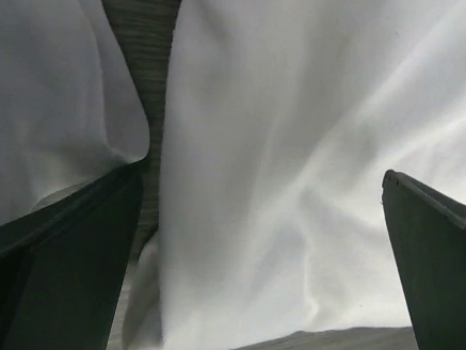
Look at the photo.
lateral correction for the cloth at pixel 405,18	Right by 5 centimeters
the cloth at pixel 405,18 approach-axis distance ahead of gripper	4 centimeters
